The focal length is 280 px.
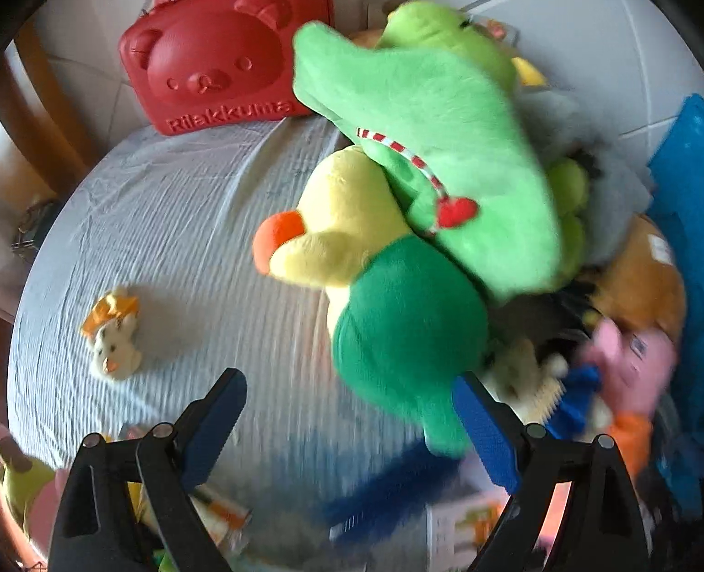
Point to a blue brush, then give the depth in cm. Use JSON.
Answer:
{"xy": [384, 493], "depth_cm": 14.3}

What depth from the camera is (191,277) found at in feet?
0.82

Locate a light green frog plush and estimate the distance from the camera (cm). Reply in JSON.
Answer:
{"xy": [439, 136], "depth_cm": 9.6}

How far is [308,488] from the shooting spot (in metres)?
0.18

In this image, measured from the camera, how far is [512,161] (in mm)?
84

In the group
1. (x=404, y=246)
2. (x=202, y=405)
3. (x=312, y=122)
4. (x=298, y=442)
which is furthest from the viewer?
(x=312, y=122)

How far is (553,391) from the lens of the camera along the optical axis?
0.14 meters

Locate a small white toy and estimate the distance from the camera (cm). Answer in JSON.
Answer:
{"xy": [114, 338], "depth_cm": 18.9}

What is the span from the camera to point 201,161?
32.4 cm

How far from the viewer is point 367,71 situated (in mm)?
90

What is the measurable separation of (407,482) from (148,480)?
157mm

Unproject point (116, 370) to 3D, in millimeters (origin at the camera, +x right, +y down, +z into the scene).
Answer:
(-217, 76, 183)

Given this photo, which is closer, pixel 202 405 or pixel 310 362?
pixel 202 405

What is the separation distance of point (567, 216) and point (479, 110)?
0.09m

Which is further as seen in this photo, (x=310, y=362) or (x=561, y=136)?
(x=310, y=362)

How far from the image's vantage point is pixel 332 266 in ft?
0.50

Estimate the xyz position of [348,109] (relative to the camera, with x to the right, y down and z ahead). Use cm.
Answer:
(-0.1, -9.1, 12.4)

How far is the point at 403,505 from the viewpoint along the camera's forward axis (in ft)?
0.47

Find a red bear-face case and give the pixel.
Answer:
(219,63)

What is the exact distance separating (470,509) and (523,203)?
8.55 inches

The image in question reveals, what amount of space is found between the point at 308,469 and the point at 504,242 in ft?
0.67
